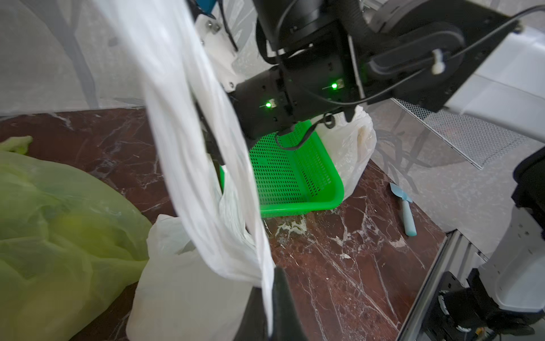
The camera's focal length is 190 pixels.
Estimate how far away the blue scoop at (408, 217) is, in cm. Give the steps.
True size ≈ 15.6 cm
Edges: (399, 187), (414, 235)
Size in the image = sqrt((414 - 399)^2 + (235 - 187)^2) = 50 px
Depth = focal length * true size / size in the image = 190 * 15.6 / 50 = 59.3 cm
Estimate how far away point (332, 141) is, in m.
0.474
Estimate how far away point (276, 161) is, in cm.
53.4
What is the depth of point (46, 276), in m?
0.170
